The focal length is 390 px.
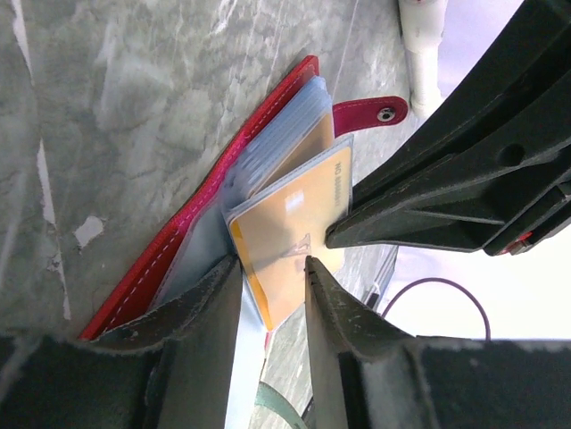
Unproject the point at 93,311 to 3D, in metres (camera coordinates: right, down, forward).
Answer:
(-0.048, 0.024, 0.097)

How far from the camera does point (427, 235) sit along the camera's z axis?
186mm

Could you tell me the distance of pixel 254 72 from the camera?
0.137 metres

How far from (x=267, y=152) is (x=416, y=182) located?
2.51 inches

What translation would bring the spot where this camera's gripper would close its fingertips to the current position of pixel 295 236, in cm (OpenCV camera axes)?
(0.9, -1.0, 0.5)

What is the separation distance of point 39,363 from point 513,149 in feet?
0.516

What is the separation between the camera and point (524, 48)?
139mm

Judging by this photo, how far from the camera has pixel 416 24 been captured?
0.303 m

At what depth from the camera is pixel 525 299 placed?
2.143 feet

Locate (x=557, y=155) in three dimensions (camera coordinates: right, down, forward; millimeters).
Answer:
(103, -22, 143)

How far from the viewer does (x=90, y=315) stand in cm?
9.6

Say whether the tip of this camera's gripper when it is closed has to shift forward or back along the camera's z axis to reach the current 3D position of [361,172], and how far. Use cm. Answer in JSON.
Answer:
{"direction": "forward", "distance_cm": 17.8}

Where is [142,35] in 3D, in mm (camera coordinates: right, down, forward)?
(-33, -42, 90)

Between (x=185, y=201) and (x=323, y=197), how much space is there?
56 mm

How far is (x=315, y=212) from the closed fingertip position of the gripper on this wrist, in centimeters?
2.6

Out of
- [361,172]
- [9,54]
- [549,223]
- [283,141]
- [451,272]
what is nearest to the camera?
[9,54]

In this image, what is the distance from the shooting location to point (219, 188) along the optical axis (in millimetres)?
132

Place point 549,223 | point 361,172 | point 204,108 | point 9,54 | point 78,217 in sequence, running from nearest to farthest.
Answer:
point 9,54, point 78,217, point 204,108, point 549,223, point 361,172

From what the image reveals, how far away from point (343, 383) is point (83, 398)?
30mm

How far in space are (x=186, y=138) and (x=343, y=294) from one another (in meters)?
0.063

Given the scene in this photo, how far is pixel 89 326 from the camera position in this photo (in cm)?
9.6

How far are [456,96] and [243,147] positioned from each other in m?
0.089

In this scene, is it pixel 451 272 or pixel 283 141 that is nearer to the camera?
pixel 283 141

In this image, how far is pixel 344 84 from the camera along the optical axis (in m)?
0.229

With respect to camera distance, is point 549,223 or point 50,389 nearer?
point 50,389

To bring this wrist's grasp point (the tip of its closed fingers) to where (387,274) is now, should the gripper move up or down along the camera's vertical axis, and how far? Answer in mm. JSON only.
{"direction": "down", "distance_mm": 91}

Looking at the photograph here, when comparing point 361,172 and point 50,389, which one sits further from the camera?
point 361,172
